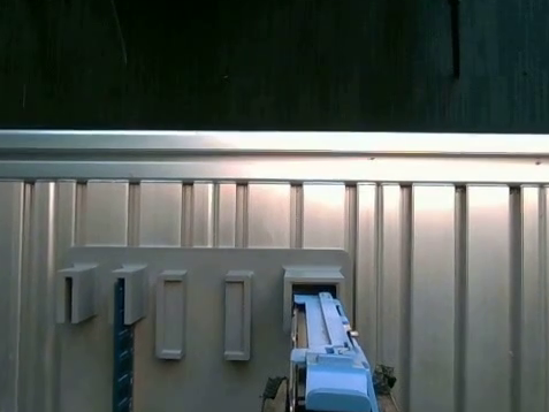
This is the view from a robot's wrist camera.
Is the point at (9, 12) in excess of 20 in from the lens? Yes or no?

yes

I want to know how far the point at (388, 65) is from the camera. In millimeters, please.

~1114 mm

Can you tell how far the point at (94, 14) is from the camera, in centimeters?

~117.2 cm

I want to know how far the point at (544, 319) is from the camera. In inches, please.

~12.5 in

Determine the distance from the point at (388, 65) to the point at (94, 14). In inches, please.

~29.9 in

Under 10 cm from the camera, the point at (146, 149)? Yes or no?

no

